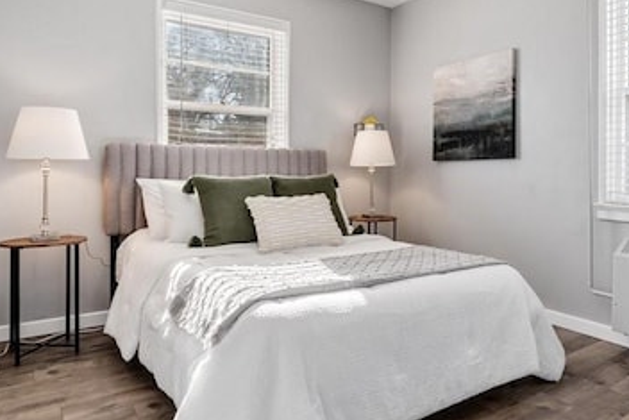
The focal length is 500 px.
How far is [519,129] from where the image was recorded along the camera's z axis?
351 cm

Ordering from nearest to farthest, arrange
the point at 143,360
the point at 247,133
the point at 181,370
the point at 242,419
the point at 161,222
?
1. the point at 242,419
2. the point at 181,370
3. the point at 143,360
4. the point at 161,222
5. the point at 247,133

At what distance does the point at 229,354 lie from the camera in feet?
5.63

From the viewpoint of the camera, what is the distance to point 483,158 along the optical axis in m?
3.78

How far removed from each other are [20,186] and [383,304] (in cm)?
254

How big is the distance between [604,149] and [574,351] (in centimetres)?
127

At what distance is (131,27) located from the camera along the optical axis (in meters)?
3.53

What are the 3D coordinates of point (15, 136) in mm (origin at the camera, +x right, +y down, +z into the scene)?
(-1627, -417, 2892)

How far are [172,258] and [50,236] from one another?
849mm

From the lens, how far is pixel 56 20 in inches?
130

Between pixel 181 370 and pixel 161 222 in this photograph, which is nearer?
pixel 181 370

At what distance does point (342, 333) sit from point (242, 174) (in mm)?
2232

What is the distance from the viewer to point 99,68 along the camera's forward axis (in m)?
3.46

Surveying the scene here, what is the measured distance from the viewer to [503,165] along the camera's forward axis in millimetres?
3662

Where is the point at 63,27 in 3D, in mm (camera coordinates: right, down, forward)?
(-1611, -1198, 3328)

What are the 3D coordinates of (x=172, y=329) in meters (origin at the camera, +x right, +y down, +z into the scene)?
(-0.60, 0.50, 2.25)

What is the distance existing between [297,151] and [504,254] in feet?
6.04

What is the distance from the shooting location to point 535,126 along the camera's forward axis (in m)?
3.39

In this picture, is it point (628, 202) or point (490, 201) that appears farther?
point (490, 201)

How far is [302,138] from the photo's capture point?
4263 mm

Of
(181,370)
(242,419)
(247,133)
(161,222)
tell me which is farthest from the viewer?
(247,133)

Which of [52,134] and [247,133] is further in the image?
[247,133]

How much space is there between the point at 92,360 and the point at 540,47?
3.48m
